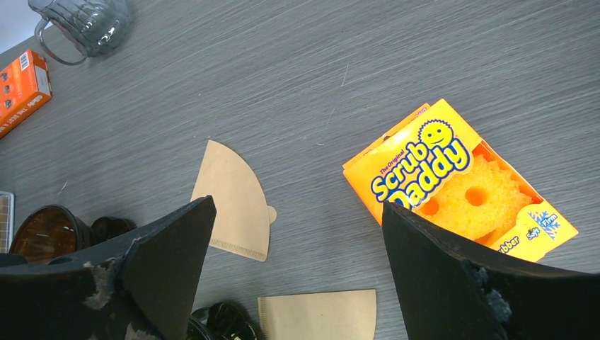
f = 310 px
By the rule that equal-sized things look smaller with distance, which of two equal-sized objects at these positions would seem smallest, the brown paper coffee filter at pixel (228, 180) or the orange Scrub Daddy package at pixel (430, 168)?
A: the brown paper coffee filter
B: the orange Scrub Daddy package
A: the brown paper coffee filter
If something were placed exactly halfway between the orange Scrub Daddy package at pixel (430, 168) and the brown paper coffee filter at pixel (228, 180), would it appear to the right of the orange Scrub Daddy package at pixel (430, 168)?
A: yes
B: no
B: no
